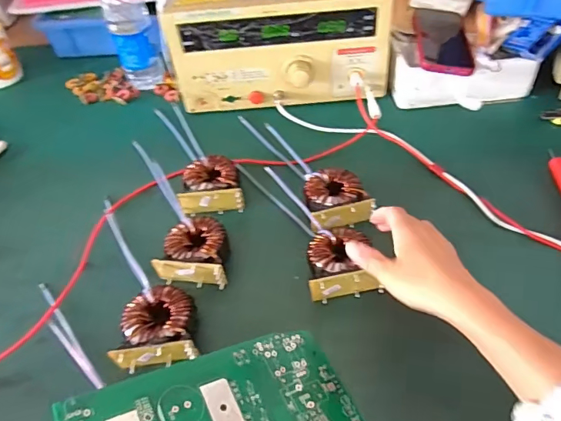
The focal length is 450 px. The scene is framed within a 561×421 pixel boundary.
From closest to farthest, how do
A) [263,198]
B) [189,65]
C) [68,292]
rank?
[68,292], [263,198], [189,65]

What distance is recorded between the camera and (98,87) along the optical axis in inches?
31.24

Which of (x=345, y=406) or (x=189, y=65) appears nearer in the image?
(x=345, y=406)

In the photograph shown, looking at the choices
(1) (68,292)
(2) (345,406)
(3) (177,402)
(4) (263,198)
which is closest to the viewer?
(3) (177,402)

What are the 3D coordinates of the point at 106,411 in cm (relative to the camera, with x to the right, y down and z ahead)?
(-12.9, 14.9, 34.8)

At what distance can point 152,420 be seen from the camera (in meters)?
0.352

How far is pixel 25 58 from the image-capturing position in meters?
0.877

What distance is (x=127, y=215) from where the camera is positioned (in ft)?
1.994

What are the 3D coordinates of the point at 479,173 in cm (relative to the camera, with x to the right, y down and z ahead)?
(29.4, -5.5, 65.8)

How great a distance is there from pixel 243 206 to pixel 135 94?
13.19 inches

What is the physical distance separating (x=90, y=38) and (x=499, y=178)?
770 mm

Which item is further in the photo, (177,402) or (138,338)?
(138,338)

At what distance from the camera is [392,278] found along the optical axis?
0.385m

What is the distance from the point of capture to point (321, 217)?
1.733ft

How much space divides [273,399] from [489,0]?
0.560 meters

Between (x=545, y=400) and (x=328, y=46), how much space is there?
511 mm

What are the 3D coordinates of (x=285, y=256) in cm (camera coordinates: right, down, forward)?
(0.7, 5.6, 55.3)

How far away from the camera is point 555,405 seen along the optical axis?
29.1cm

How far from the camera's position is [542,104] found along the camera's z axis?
0.667 metres

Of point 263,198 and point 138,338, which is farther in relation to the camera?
point 263,198

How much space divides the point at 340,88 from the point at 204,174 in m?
0.250

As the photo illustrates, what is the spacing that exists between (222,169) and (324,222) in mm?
154

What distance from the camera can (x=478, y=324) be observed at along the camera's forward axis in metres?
0.332
